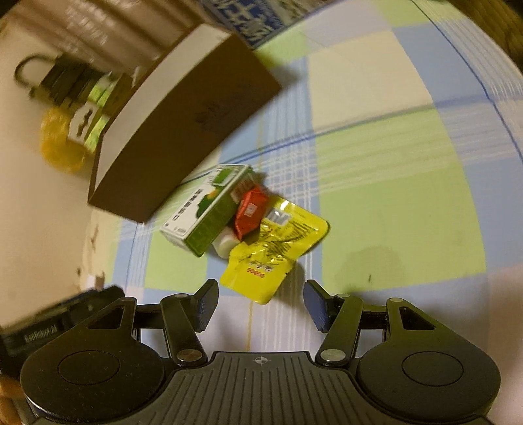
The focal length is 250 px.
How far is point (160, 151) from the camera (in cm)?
31.7
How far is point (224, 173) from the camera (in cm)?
27.8
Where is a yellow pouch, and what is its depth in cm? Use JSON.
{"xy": [273, 252], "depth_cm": 22.4}
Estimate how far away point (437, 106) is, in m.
0.183
